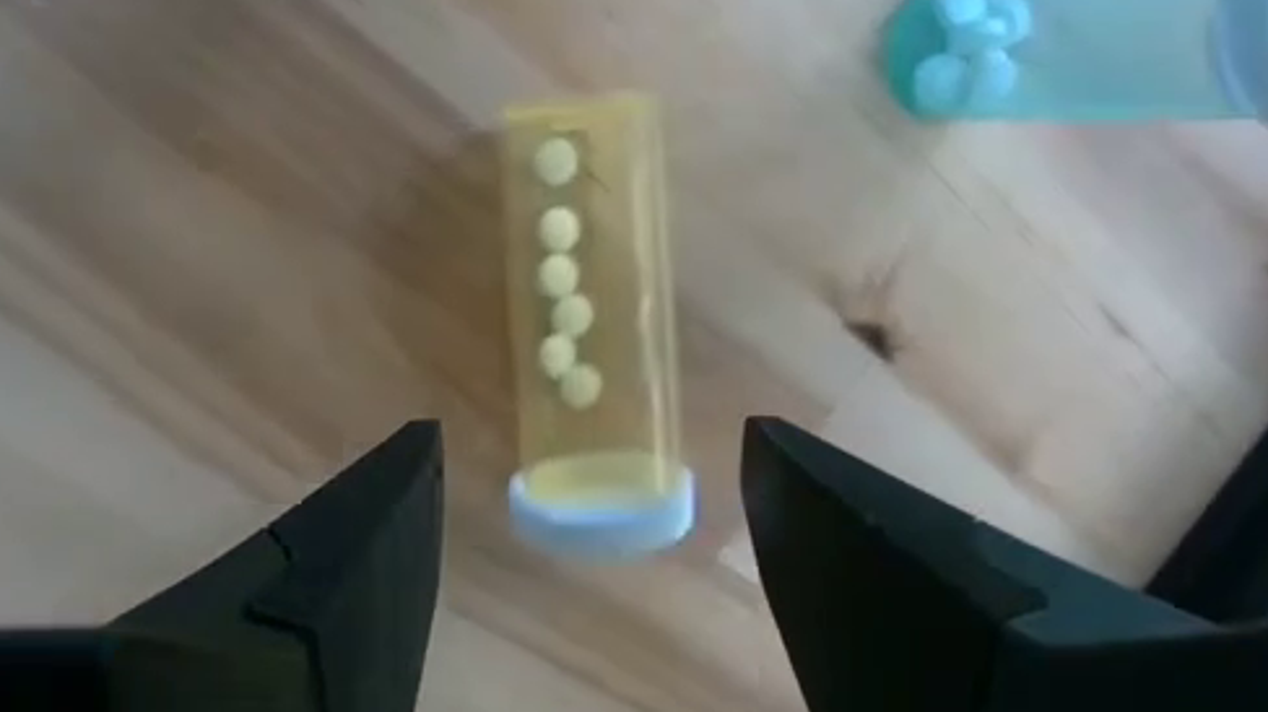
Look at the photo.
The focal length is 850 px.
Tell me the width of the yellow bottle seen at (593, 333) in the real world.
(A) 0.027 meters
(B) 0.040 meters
(A) 0.027 meters

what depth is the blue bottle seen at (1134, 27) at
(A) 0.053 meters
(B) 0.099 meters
(B) 0.099 meters

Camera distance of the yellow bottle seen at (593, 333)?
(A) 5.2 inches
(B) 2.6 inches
(A) 5.2 inches

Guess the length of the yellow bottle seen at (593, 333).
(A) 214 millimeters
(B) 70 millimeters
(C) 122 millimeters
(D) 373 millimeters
(B) 70 millimeters

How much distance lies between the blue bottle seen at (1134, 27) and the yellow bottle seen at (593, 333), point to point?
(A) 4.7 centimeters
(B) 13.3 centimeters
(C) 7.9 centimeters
(C) 7.9 centimeters

